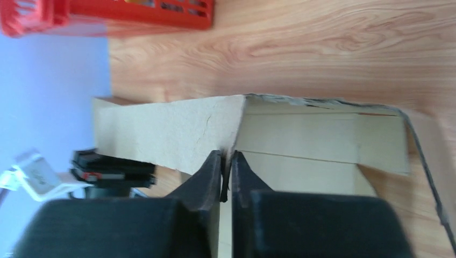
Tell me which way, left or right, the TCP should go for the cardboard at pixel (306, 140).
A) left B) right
B) right

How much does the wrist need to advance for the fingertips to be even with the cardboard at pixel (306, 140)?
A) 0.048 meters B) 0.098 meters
B) 0.098 meters

